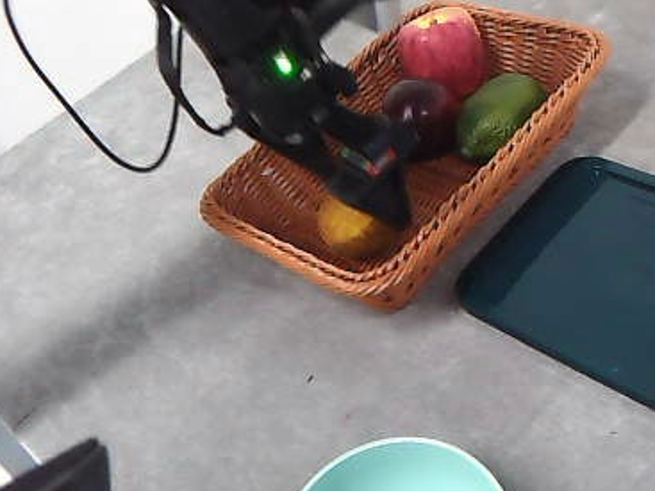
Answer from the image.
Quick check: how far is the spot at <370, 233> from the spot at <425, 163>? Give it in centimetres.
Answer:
11cm
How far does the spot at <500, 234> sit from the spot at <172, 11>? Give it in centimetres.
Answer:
26cm
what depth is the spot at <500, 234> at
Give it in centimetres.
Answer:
56cm
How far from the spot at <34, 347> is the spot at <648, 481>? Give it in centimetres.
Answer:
45cm
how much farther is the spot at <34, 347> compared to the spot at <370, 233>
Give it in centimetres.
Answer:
9cm
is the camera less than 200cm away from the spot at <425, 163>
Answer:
yes
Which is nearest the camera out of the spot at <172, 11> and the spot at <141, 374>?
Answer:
the spot at <172, 11>
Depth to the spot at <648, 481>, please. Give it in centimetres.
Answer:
41cm
